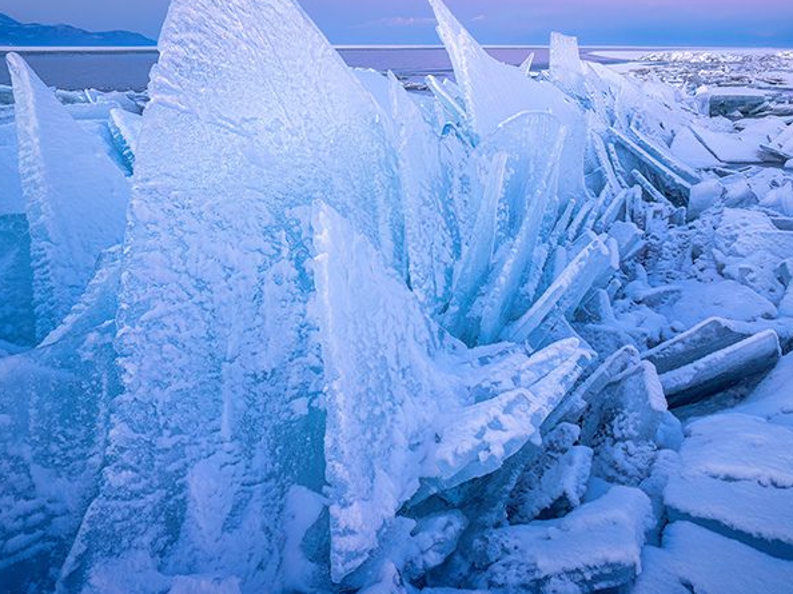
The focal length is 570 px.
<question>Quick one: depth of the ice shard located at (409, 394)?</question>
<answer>That's 42.2 in.</answer>
